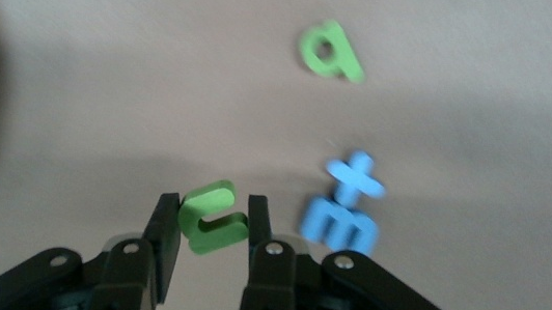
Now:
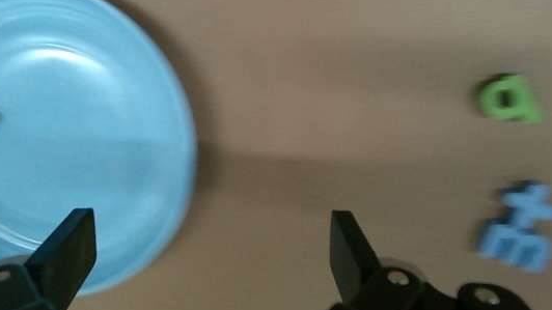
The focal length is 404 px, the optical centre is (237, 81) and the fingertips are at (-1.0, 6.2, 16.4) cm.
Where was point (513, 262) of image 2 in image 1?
[338, 246]
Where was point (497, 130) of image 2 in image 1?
[320, 88]
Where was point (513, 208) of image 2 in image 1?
[337, 182]
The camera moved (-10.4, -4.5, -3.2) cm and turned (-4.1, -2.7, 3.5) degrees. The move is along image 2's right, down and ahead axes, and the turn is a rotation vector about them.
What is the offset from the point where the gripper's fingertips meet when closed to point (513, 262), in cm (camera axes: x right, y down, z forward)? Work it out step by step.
Same point in image 1: (338, 246)
Lens distortion: small
Without the rotation = (338, 246) rotated by (4.1, 2.7, -3.5) degrees = (365, 208)
Shift in x = 365 - 513 = -148 px
Pixels from centre = 365 - 237 = 128 px
Depth = (focal length * move right - pixels from centre * move ahead) / shift = (404 * (-10.4) - 128 * (-3.2)) / (-148) = (-4201.6 - (-409.6)) / (-148) = -3792 / (-148) = 25.6 cm
Right of the camera ≈ 17.7 cm
Down from the camera ≈ 11.7 cm
From the fingertips = (right, down, depth) - fingertips = (17.7, 11.7, 25.6) - (-1.0, 6.2, 16.4) = (18.7, 5.5, 9.2) cm
Between the fingers? no
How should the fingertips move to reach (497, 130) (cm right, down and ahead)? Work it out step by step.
Same point in image 1: (320, 88)
Lens distortion: small
Without the rotation = (320, 88) rotated by (4.1, 2.7, -3.5) degrees = (340, 53)
Shift in x = 340 - 497 = -157 px
Pixels from centre = 340 - 237 = 103 px
Depth = (focal length * move right - pixels from centre * move ahead) / shift = (404 * (-10.4) - 103 * (-3.2)) / (-157) = (-4201.6 - (-329.6)) / (-157) = -3872 / (-157) = 24.7 cm
Right of the camera ≈ 16.1 cm
Down from the camera ≈ 3.0 cm
From the fingertips = (right, down, depth) - fingertips = (16.1, 3.0, 24.7) - (-1.0, 6.2, 16.4) = (17.1, -3.2, 8.3) cm
Between the fingers? no
